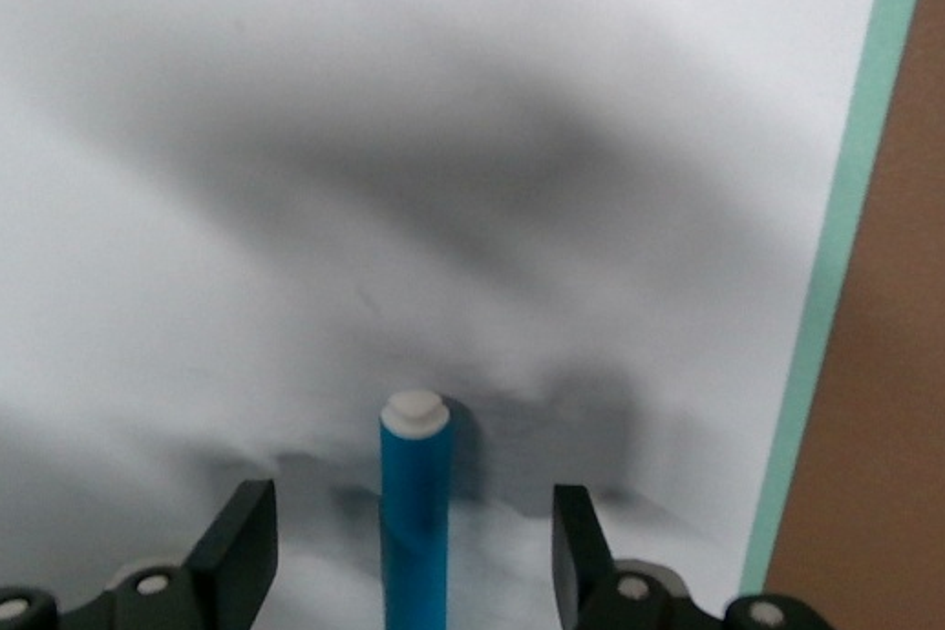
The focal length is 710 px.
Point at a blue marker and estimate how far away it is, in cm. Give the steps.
Position in the image: (414, 422)
Edges: (382, 544), (446, 544)
Size in pixels = 446 - 382 = 64 px
Actual size ~ 1.5 cm
Depth = focal length * actual size / size in pixels = 710 * 1.5 / 64 = 16.6 cm
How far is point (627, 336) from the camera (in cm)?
15.9
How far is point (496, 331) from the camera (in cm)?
15.9
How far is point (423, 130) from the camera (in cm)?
14.7
